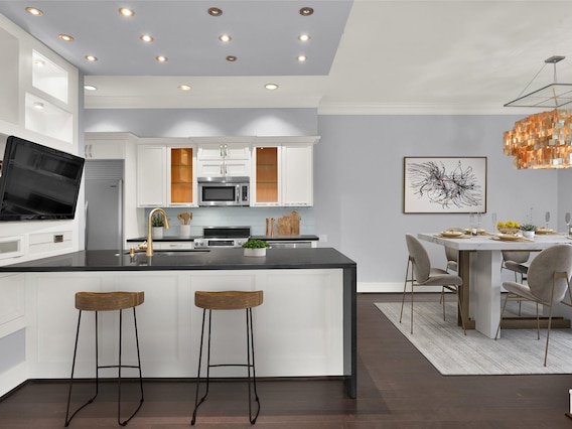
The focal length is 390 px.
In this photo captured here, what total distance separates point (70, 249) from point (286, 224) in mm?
3021

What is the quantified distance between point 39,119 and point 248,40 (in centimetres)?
199

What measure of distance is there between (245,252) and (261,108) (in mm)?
2983

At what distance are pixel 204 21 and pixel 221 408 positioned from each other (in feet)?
8.64

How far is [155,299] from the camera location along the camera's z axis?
291cm

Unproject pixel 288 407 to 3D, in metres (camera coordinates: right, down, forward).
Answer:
(0.01, 1.28, 2.57)

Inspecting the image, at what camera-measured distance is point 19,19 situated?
265 centimetres

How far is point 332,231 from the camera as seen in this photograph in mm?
6101

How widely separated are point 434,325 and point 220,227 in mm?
3130

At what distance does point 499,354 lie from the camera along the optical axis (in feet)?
11.6

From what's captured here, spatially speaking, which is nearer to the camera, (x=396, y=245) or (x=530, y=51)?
(x=530, y=51)

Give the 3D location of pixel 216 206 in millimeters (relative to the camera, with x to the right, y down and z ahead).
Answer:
(-1047, -112, 5731)

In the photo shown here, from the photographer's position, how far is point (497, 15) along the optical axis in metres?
3.40

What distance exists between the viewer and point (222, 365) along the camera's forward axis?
269cm

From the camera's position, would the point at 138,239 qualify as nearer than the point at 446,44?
No

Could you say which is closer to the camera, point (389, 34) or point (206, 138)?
point (389, 34)

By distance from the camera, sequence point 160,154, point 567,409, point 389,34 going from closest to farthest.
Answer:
point 567,409, point 389,34, point 160,154

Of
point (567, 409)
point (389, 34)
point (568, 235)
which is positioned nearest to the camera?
point (567, 409)

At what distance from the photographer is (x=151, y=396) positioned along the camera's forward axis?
270cm

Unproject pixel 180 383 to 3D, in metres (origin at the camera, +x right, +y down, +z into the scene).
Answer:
(-0.80, 1.28, 2.91)

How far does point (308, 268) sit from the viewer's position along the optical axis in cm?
275

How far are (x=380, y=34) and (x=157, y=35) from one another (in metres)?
2.09

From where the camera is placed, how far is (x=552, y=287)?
11.4ft
